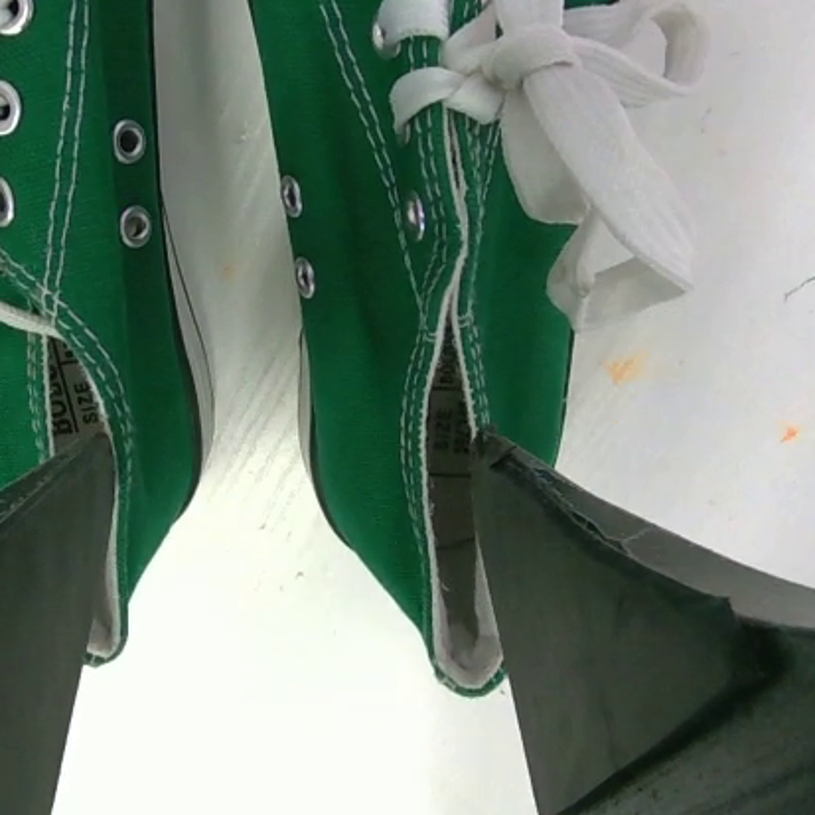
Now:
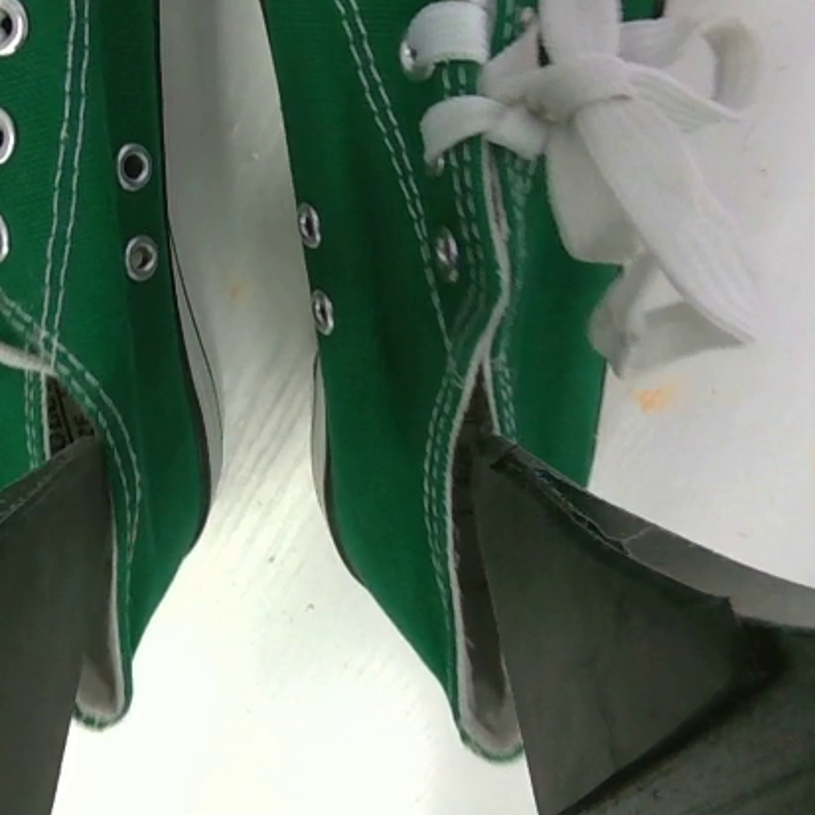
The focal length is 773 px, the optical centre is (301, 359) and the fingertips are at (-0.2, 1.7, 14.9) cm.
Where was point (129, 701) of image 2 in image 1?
[124, 640]
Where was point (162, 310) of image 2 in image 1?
[156, 277]
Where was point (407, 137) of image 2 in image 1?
[379, 111]
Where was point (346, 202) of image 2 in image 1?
[324, 171]
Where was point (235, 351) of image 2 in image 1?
[225, 328]
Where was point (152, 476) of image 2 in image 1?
[144, 428]
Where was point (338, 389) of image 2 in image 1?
[321, 357]
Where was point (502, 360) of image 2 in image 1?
[469, 317]
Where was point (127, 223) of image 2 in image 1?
[122, 193]
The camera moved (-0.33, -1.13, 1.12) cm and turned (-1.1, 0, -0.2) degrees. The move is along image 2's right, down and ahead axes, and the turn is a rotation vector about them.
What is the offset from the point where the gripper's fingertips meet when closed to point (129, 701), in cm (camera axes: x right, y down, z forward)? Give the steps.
Same point in image 1: (124, 640)
Lens distortion: small
With the camera's turn undone = (124, 640) rotated by (1.1, 0, 0.2) degrees = (124, 623)
Shift in y = 623 − 701 = -78 px
Pixels from centre = 623 − 359 = 264 px
Depth = (focal length × move down − pixels from centre × move ahead) / shift = (773 × (-1.13) − 264 × 1.12) / (-78) = (-873.49 − 295.68) / (-78) = -1169.17 / (-78) = 15.0 cm
Right of the camera = (x − centre x) × depth / focal length = (129 − 301) × 15.0 / 773 = -3.3 cm
Down from the camera = (y − centre y) × depth / focal length = (701 − 359) × 15.0 / 773 = 6.6 cm
From the fingertips = (right, down, depth) − fingertips = (-3.3, 6.6, 15.0) − (-0.2, 1.7, 14.9) = (-3.1, 4.9, 0.1) cm
Between the fingers? no
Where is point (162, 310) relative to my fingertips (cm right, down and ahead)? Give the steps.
Same point in image 1: (156, 277)
Lens distortion: small
With the camera's turn undone = (156, 277) rotated by (1.1, 0, 0.2) degrees = (156, 261)
Shift in y = 261 − 310 = -49 px
Pixels from centre = 261 − 359 = -98 px
Depth = (focal length × move down − pixels from centre × move ahead) / shift = (773 × (-1.13) − (-98) × 1.12) / (-49) = (-873.49 − (-109.76)) / (-49) = -763.73 / (-49) = 15.6 cm
Right of the camera = (x − centre x) × depth / focal length = (162 − 301) × 15.6 / 773 = -2.8 cm
Down from the camera = (y − centre y) × depth / focal length = (310 − 359) × 15.6 / 773 = -1.0 cm
From the fingertips = (right, down, depth) − fingertips = (-2.8, -1.0, 15.6) − (-0.2, 1.7, 14.9) = (-2.6, -2.7, 0.7) cm
Between the fingers? no
